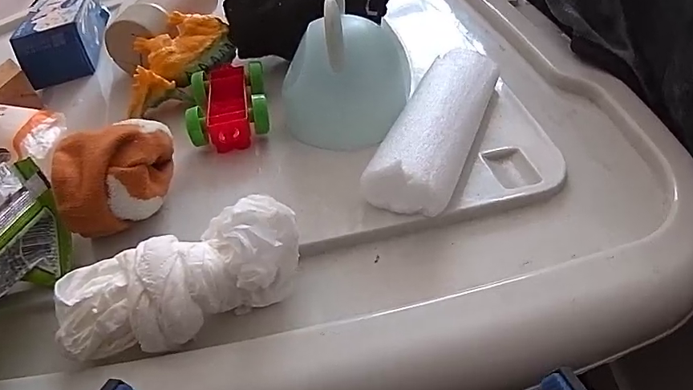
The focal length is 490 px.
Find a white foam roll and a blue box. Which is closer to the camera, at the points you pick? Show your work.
White foam roll: pixel (430, 130), depth ≈ 20.4 cm
Blue box: pixel (62, 34), depth ≈ 27.2 cm
Depths: 20.4 < 27.2
Answer: white foam roll
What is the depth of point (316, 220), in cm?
20.4
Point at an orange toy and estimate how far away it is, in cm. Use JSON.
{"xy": [173, 49], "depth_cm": 25.9}
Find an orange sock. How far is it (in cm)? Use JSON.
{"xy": [119, 176], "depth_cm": 17.2}
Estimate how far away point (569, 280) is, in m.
0.17
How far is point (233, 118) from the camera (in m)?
0.23
